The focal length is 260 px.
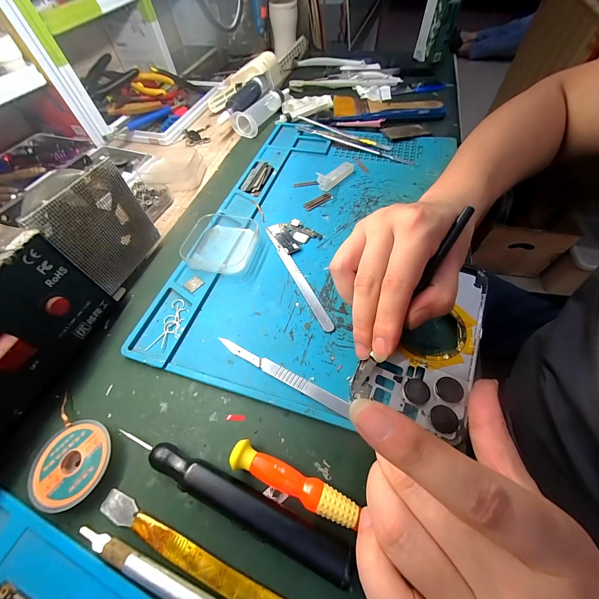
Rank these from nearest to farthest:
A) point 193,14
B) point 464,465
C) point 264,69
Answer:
point 464,465, point 264,69, point 193,14

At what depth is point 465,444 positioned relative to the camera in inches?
5.91

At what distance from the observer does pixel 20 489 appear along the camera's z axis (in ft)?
0.52

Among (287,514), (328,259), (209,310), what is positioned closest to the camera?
(287,514)

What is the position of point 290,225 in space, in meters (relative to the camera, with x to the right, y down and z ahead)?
(-0.009, -0.076, 0.265)

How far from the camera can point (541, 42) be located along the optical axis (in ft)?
2.41

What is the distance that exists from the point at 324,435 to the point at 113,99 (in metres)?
0.55

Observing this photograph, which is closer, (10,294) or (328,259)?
(10,294)

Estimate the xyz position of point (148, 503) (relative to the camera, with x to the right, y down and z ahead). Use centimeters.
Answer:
(-8.8, 11.9, 15.0)

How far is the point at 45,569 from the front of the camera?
13.6 centimetres

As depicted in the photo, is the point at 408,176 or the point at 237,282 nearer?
the point at 237,282

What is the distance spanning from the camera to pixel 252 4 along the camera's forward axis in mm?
473

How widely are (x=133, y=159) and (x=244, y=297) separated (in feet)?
0.96

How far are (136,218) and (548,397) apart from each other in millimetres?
456

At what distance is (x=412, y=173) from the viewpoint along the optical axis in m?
0.31

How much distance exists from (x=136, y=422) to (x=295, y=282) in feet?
0.51

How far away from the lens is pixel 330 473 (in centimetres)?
15.6

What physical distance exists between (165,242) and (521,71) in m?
1.16

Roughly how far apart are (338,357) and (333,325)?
0.03 m

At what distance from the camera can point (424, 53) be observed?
0.47m

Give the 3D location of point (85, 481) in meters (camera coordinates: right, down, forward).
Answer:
(-0.124, 0.105, 0.149)

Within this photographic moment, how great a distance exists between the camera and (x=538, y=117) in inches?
9.78

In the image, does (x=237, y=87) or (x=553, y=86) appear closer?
(x=553, y=86)
